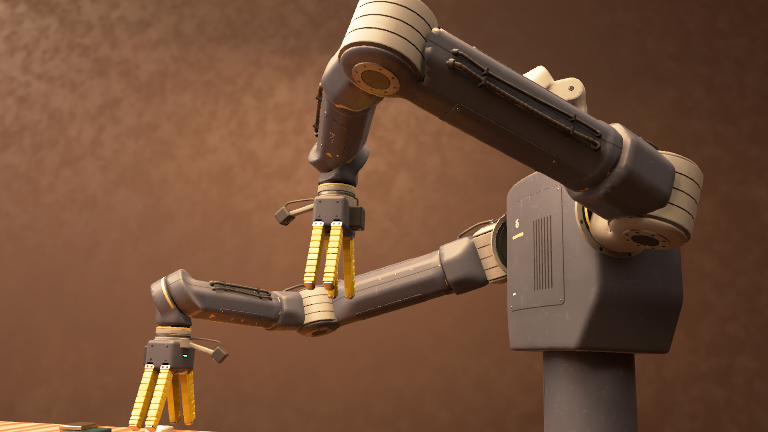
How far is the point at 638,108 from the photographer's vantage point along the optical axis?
79.26 inches

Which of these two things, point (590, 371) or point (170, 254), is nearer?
point (590, 371)

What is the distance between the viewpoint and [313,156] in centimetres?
106.0

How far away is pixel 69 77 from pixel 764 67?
2.294 metres

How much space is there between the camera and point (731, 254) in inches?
74.47

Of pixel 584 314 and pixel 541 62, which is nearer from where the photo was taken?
pixel 584 314

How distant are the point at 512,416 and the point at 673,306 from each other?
95.6cm

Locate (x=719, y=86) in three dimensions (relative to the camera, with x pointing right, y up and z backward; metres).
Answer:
(1.065, 0.411, -2.012)

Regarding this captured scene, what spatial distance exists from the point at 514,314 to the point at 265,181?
1.129 metres

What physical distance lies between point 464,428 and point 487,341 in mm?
258

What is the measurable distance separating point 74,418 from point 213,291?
40.26 inches

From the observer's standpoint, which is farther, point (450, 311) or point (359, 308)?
point (450, 311)

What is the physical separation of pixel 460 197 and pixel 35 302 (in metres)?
1.381

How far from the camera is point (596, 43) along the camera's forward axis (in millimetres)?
2073

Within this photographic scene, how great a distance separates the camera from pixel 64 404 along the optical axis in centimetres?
192.3

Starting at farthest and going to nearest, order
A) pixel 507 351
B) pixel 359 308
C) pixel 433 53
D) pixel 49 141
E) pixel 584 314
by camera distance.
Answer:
1. pixel 49 141
2. pixel 507 351
3. pixel 359 308
4. pixel 584 314
5. pixel 433 53

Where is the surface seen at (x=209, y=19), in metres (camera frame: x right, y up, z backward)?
(-0.602, 0.678, -2.188)

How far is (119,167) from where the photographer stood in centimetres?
208.6

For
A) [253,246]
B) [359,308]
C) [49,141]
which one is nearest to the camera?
[359,308]

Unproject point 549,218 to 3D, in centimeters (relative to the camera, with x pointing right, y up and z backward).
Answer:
(27.4, -0.4, -105.0)

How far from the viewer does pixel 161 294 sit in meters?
1.162

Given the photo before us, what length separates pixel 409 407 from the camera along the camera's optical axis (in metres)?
1.854

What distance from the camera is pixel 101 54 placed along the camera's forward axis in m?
2.185
